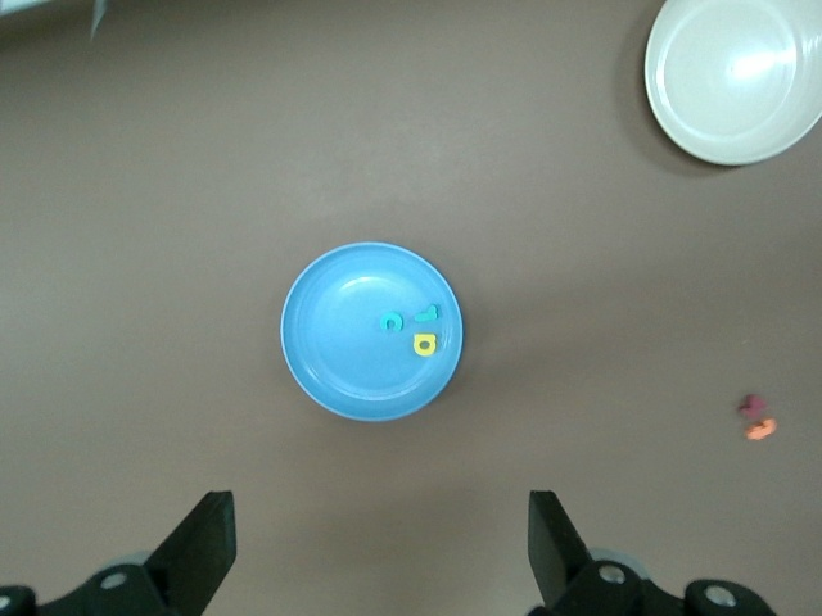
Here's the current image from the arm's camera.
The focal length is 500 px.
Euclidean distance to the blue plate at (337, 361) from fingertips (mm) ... 408
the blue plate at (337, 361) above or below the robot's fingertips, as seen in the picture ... above
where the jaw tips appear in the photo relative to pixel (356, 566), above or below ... above
